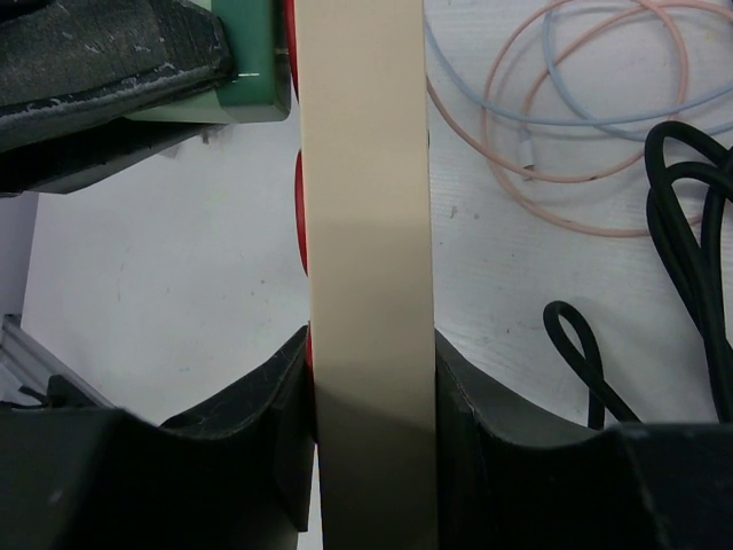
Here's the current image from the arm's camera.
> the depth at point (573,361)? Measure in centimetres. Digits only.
21.9
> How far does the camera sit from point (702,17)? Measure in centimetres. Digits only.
20.5
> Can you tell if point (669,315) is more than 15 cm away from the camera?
Yes.
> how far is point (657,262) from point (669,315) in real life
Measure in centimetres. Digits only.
2.5
